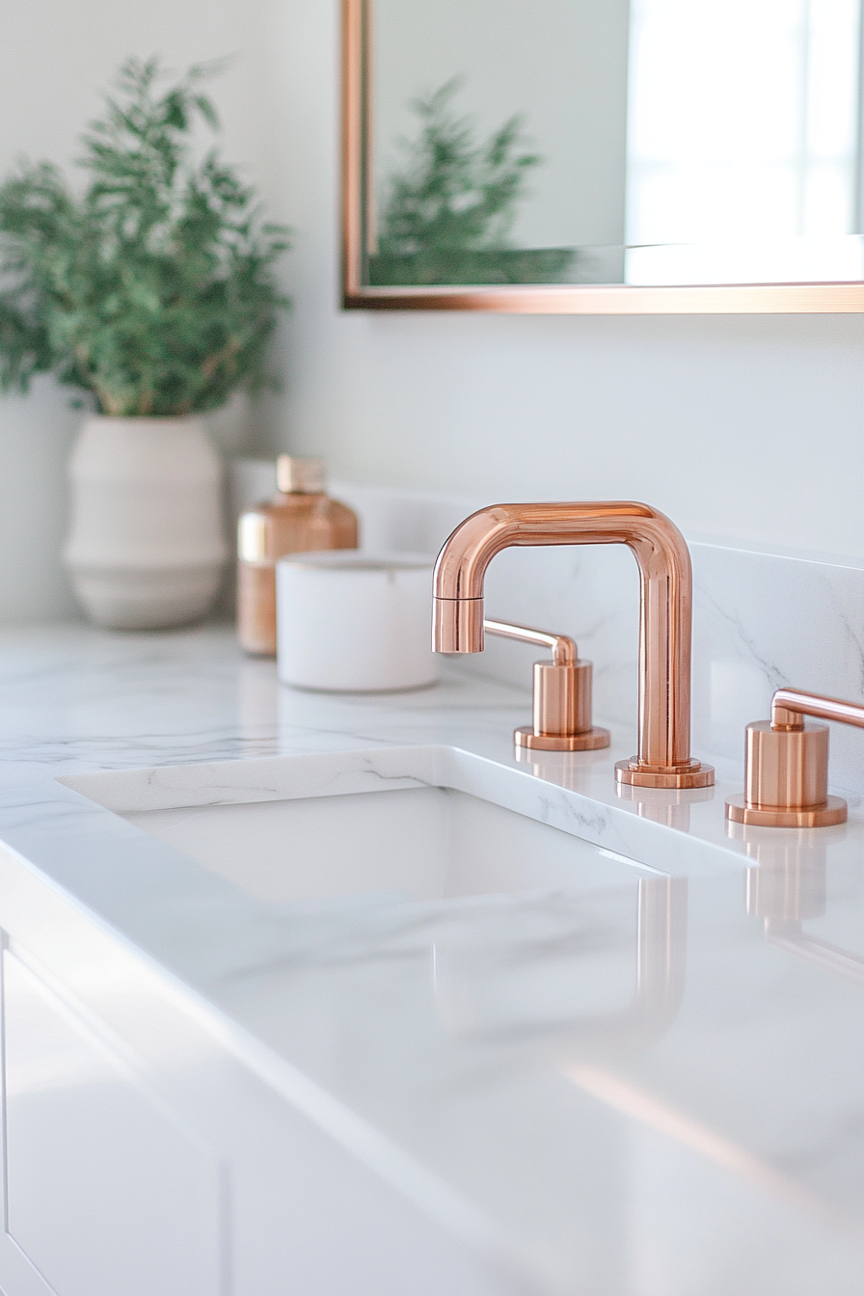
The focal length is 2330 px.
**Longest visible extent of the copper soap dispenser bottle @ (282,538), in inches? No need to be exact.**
Roughly 7 in at its longest.

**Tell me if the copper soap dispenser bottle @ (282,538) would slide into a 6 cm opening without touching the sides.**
no

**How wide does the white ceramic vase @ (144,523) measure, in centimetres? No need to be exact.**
About 15 cm across.

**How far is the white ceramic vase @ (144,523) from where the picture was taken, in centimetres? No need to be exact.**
I'd estimate 236 cm.

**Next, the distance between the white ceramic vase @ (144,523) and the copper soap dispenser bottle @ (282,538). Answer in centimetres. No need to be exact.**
It comes to 24 cm.

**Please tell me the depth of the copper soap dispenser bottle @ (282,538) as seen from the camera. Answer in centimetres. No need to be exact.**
218 cm, roughly.

